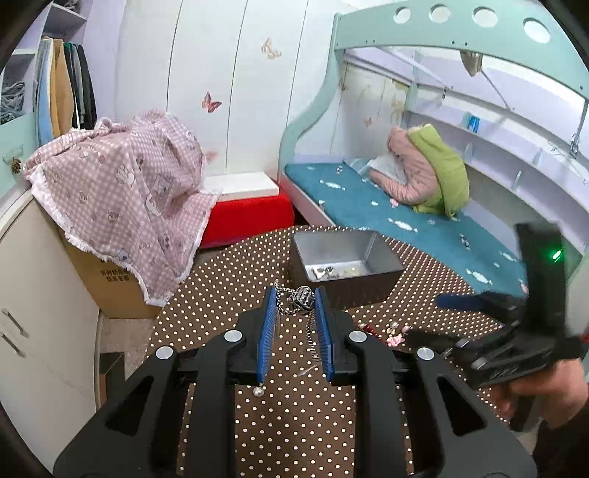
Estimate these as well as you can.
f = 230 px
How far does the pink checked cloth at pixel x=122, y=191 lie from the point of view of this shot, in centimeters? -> About 55 cm.
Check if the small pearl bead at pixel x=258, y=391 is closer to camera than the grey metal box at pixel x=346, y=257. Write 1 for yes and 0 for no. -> 1
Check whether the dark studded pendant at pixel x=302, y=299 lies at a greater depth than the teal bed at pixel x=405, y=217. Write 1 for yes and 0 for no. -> 0
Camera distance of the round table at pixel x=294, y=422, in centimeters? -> About 17 cm.
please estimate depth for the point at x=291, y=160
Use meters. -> About 1.57 m.
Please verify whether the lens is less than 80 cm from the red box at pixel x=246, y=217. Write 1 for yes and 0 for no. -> 0
